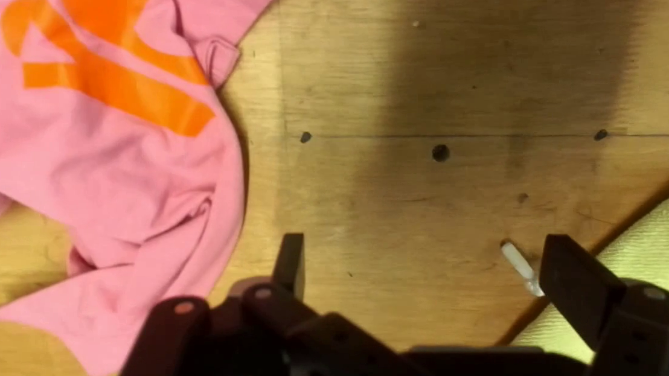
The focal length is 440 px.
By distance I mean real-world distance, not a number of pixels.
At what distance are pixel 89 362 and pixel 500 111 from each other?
0.27 meters

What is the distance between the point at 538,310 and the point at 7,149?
0.28 m

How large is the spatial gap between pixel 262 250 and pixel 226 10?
0.13 m

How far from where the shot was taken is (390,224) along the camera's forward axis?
0.24 metres

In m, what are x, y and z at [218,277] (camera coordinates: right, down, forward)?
(-0.067, 0.052, 0.257)

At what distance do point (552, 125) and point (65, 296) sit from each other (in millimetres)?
265

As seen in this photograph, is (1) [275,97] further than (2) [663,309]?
Yes

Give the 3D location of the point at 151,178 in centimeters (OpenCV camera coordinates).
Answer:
(-9.0, -0.4, 21.9)

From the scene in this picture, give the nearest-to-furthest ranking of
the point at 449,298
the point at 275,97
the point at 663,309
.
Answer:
the point at 663,309 → the point at 275,97 → the point at 449,298

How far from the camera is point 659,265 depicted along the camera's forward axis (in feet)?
0.69

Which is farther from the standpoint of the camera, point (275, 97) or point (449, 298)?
point (449, 298)

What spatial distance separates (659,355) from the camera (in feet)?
0.28

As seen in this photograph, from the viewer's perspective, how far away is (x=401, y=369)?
0.08 m

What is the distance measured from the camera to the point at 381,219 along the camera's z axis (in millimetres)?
239

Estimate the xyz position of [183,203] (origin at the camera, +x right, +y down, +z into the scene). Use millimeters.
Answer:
(-77, 8, 226)

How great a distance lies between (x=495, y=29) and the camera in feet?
0.68

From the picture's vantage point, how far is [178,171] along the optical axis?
22.5 cm

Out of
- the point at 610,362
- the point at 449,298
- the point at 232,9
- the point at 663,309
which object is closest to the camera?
the point at 610,362

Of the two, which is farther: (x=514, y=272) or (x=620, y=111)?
(x=514, y=272)

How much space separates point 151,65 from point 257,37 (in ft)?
0.17

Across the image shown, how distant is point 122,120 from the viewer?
0.679 ft

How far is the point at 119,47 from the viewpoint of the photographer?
202 millimetres
